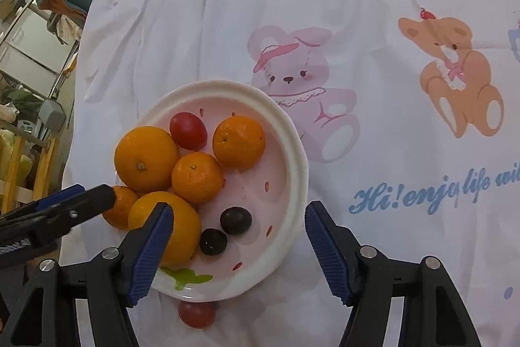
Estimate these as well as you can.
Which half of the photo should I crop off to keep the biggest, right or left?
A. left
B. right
B. right
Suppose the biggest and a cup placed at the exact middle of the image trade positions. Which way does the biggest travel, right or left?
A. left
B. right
B. right
